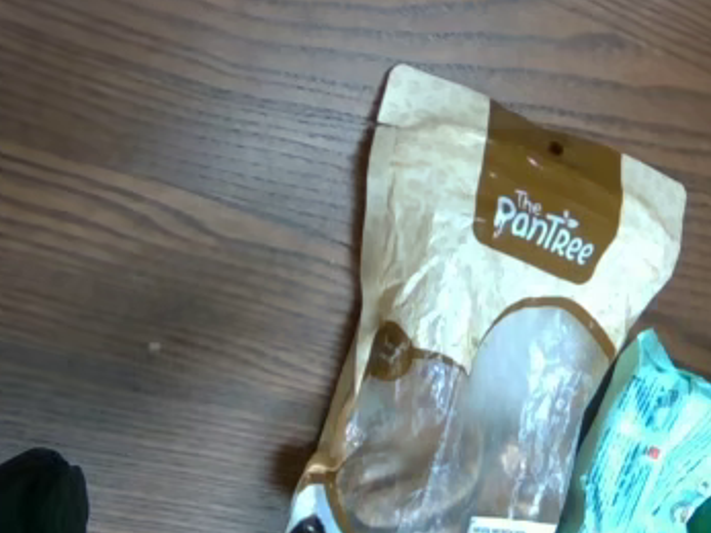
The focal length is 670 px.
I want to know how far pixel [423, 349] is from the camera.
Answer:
Estimated at 249 mm.
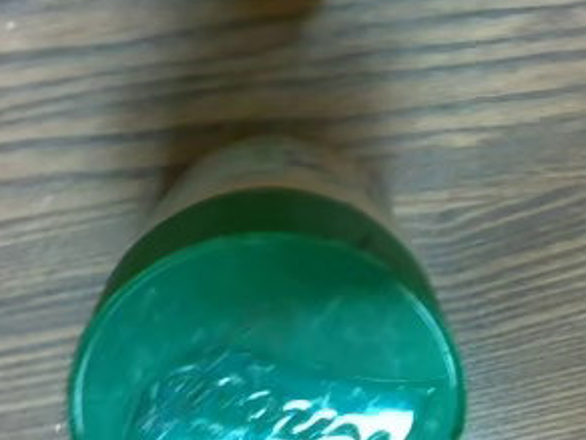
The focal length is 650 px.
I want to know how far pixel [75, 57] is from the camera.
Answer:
Estimated at 170 mm.
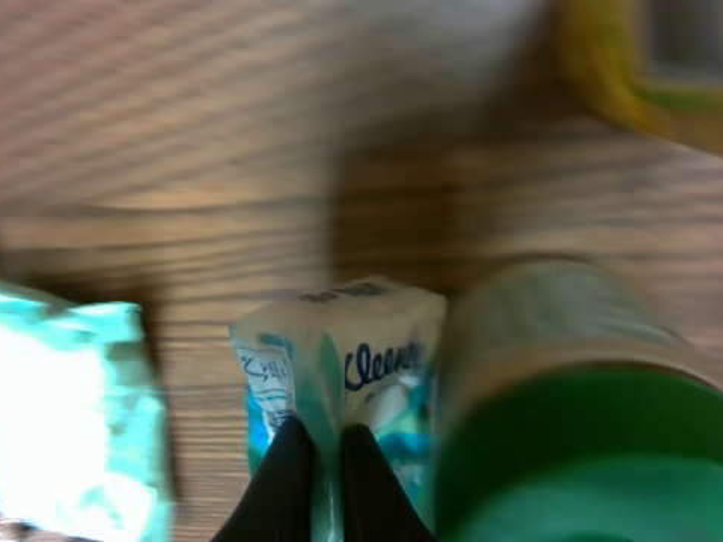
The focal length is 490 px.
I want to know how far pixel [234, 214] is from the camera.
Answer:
Estimated at 155 mm.
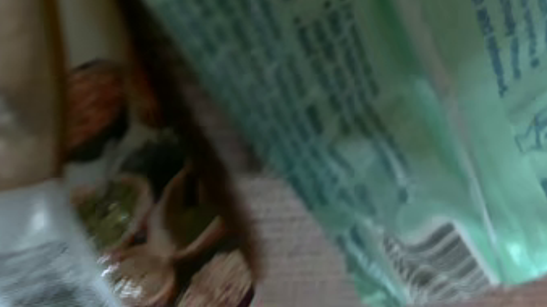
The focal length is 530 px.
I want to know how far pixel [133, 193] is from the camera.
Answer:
Estimated at 86 mm.
